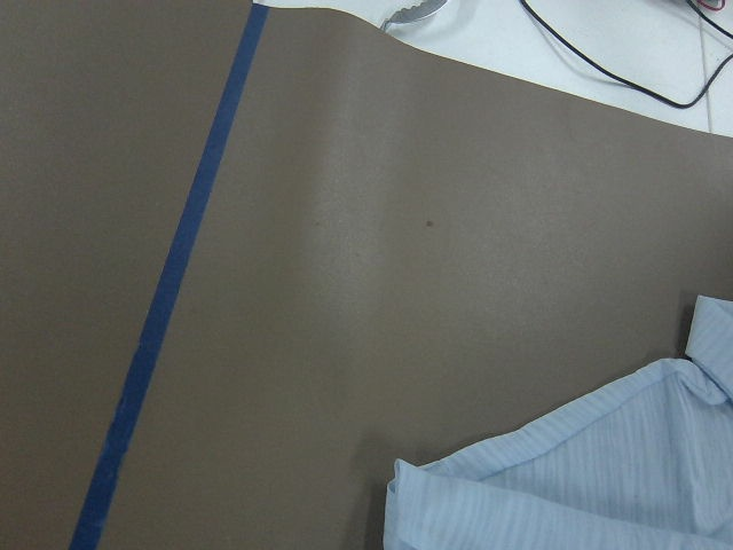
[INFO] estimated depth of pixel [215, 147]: 27.9 cm
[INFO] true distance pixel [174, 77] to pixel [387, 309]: 17.1 cm
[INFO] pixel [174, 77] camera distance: 28.8 cm
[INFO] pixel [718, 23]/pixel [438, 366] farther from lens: Pixel [718, 23]
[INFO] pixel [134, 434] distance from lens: 22.5 cm
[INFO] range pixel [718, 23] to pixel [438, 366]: 55.1 cm
